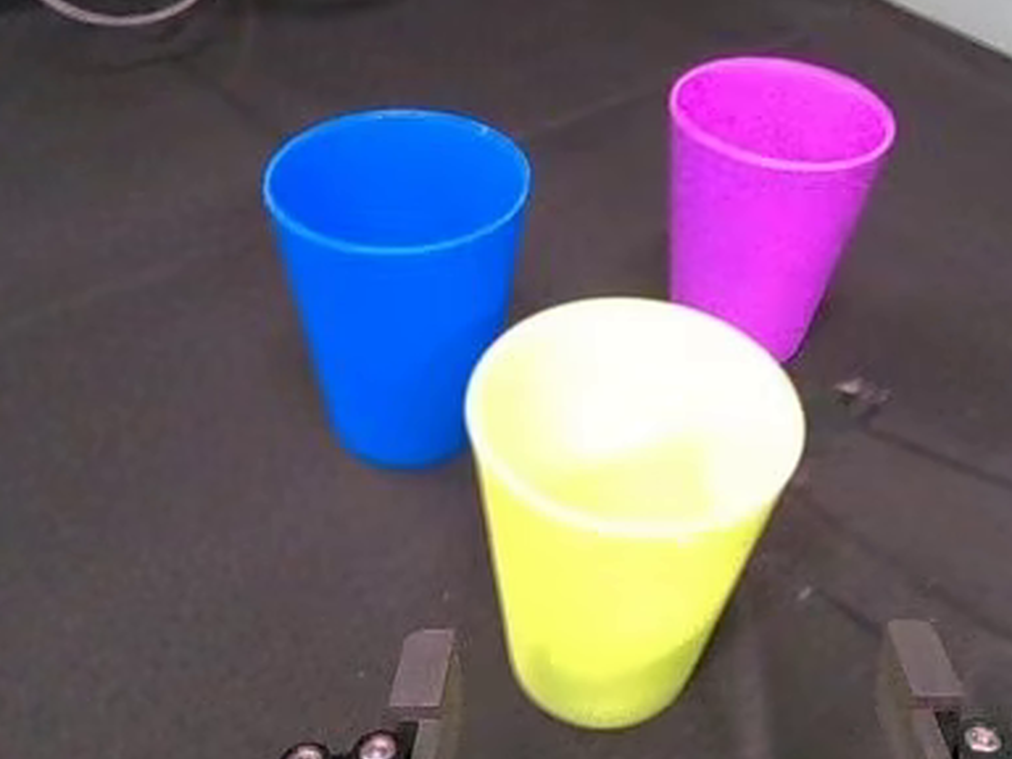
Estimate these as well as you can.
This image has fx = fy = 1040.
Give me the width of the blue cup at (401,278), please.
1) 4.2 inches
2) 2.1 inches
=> 2
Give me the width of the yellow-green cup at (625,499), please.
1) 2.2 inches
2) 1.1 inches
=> 1
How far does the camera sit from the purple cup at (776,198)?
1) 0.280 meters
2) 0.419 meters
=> 1
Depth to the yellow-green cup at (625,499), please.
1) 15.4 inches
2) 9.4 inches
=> 2
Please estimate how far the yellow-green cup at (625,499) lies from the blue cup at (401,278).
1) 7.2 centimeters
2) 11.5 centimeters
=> 1
